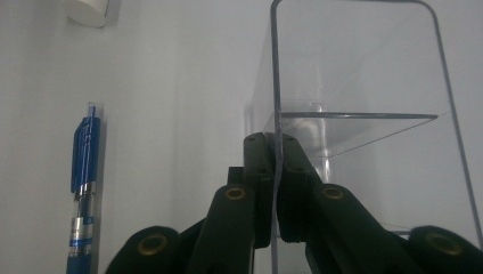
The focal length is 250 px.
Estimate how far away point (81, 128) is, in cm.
16.6
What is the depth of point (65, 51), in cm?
18.5
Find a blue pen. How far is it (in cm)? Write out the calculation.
Position in the image: (86, 136)
Edges: (71, 187), (94, 189)
Apparent size = √((94 - 71)² + (189 - 187)²) = 23 px
Real size ≈ 1.4 cm
Distance from the camera = focal length × real size / apparent size = 250 × 1.4 / 23 = 15.2 cm
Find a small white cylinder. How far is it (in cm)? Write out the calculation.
Position in the image: (91, 15)
Edges: (67, 13), (105, 13)
Apparent size = 105 - 67 = 38 px
Real size ≈ 2.8 cm
Distance from the camera = focal length × real size / apparent size = 250 × 2.8 / 38 = 18.4 cm
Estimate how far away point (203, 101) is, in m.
0.19
